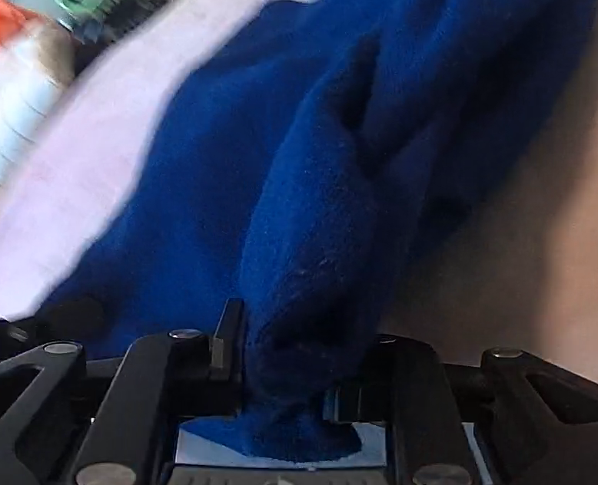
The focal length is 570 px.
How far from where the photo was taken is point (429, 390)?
8.2cm

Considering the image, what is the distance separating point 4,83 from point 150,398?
107.8cm

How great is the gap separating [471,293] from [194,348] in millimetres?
96

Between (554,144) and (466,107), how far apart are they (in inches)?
1.55

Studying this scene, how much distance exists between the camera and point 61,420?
7.6cm

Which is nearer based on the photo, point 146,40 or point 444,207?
point 444,207

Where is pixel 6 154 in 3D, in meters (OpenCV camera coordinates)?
(-0.536, -0.151, 0.943)

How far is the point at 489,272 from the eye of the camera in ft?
0.55

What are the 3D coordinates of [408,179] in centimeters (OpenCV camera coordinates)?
(2.7, -1.5, 13.7)

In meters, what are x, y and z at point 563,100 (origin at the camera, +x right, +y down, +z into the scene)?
(0.091, -0.047, 0.177)

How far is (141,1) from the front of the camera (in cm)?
90.8

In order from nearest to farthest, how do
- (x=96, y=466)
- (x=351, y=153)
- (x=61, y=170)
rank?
(x=96, y=466)
(x=351, y=153)
(x=61, y=170)

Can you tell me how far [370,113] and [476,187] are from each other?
38mm

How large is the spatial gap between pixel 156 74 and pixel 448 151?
1.718 ft

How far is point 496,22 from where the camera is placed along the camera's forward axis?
0.491 ft

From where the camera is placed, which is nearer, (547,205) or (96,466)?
(96,466)

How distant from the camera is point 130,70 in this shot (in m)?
0.71

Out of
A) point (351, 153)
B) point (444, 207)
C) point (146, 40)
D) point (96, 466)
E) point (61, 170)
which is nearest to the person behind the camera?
point (96, 466)

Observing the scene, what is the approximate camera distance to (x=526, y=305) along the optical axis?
0.494 ft

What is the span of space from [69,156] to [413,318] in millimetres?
598

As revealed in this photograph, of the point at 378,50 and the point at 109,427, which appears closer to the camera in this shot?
the point at 109,427

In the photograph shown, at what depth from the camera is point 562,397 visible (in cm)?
7.8

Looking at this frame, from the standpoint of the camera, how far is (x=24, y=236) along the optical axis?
24.07 inches
